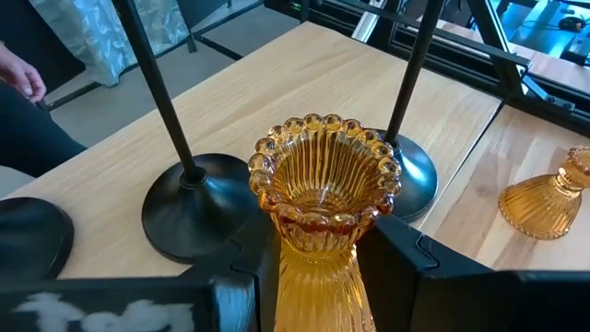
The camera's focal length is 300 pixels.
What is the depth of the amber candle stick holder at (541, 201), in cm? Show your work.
Actual size ≈ 5.6 cm
Edges: (543, 175), (571, 223)
Apparent size = √((571 - 543)² + (223 - 175)²) = 56 px
Depth = focal length · actual size / apparent size = 300 · 5.6 / 56 = 30.0 cm
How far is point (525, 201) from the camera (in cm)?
31.5
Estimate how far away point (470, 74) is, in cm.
46.3
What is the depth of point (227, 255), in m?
0.065
